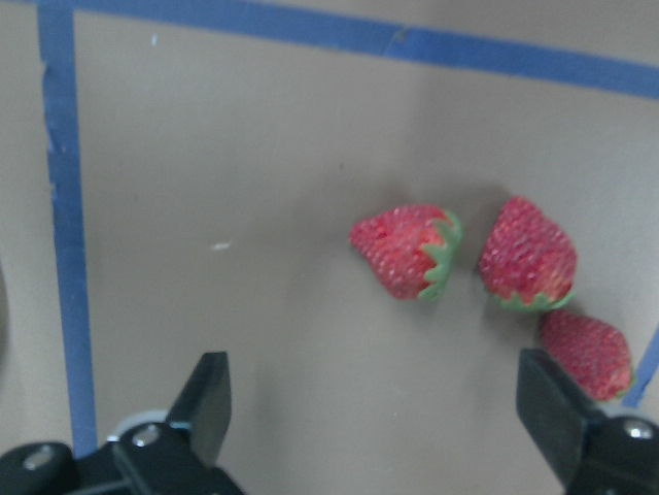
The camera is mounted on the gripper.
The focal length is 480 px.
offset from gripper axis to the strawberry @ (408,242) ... 1.0 cm to the right, then 4.1 cm up
